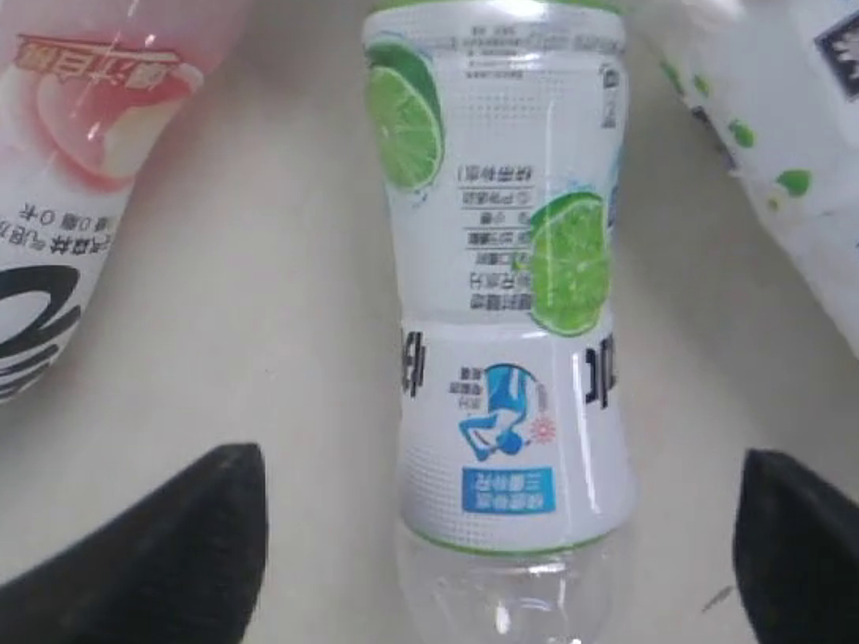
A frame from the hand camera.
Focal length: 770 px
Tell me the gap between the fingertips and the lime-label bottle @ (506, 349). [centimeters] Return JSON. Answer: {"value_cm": 7.2}
